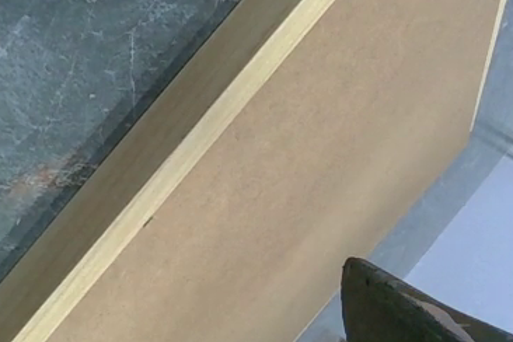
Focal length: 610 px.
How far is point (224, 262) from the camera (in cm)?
26.4
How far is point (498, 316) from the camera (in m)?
0.87
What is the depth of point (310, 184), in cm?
28.4
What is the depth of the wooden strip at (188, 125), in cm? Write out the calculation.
Actual span: about 2.0 cm
Edge pixels: (158, 99), (210, 144)
Span in the image = sqrt((210 - 158)^2 + (144 - 99)^2) = 69 px
Depth = focal length * actual span / span in the image = 610 * 2.0 / 69 = 17.7 cm
